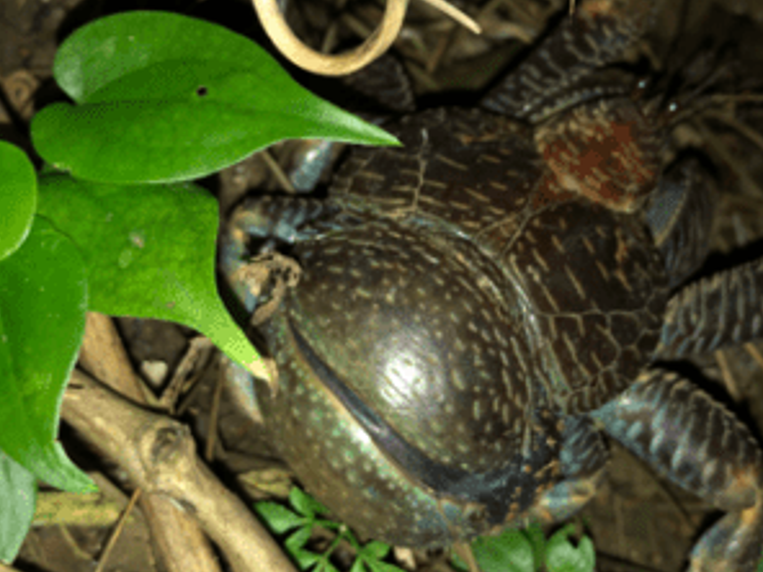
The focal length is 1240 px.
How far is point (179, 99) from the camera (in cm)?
34.3
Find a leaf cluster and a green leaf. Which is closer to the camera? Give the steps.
Leaf cluster: at (323, 555), depth ≈ 44.1 cm
Green leaf: at (176, 101), depth ≈ 34.2 cm
Compare the depths: 34.2 < 44.1
Closer to the camera: green leaf
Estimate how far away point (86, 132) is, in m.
0.344
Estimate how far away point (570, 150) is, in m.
0.452
